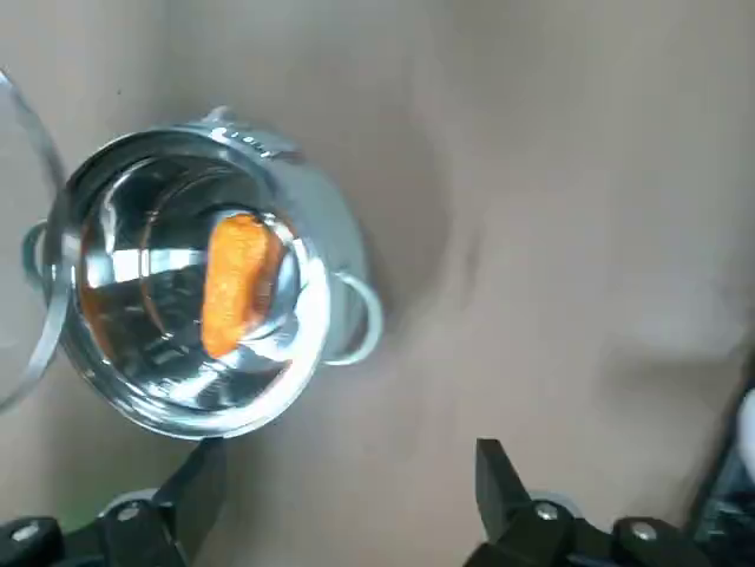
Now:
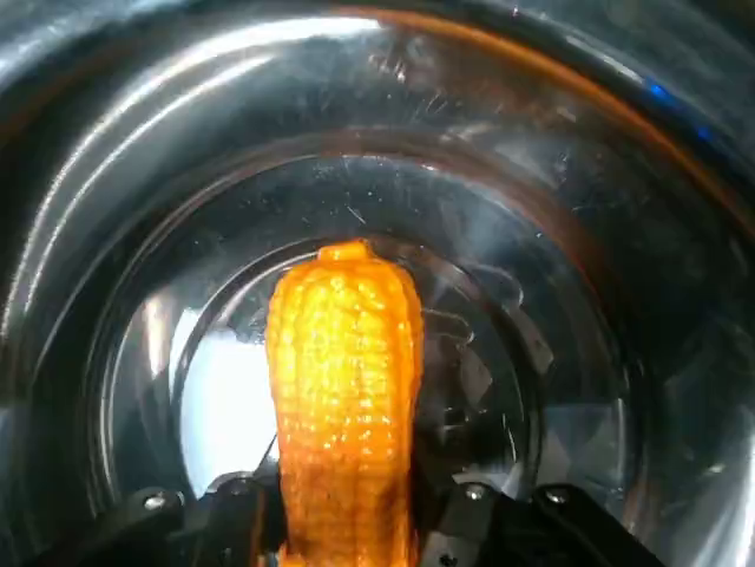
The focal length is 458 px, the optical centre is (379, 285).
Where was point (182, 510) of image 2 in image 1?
on the gripper
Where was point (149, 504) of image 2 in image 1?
on the gripper
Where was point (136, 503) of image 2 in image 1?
on the gripper
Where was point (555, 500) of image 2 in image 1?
on the gripper
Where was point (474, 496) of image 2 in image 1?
on the gripper
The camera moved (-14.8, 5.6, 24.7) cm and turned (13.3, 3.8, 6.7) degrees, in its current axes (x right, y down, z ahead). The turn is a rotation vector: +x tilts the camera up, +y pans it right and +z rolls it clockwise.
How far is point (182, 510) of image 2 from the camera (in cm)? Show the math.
Match in image 1: it moves with the camera, so can't triangulate
Depth ≈ 10.3 cm
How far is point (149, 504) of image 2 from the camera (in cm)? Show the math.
Match in image 1: it moves with the camera, so can't triangulate
Depth ≈ 9.8 cm
